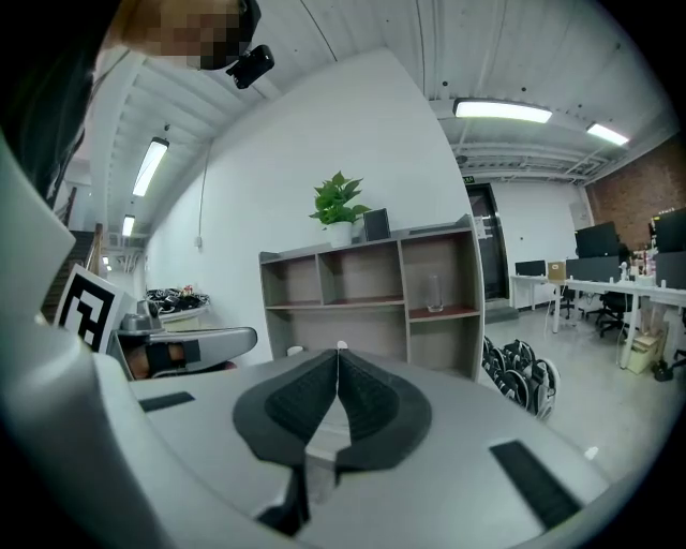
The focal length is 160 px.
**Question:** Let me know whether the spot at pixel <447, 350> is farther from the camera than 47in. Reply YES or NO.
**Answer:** NO

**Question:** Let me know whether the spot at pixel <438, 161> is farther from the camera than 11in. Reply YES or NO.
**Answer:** YES

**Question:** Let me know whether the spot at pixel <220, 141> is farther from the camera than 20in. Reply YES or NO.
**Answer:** YES

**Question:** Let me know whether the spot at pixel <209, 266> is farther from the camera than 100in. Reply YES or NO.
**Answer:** NO

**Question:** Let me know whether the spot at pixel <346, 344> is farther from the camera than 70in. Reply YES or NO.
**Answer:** NO

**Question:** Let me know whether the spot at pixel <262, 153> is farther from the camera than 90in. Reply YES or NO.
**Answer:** NO

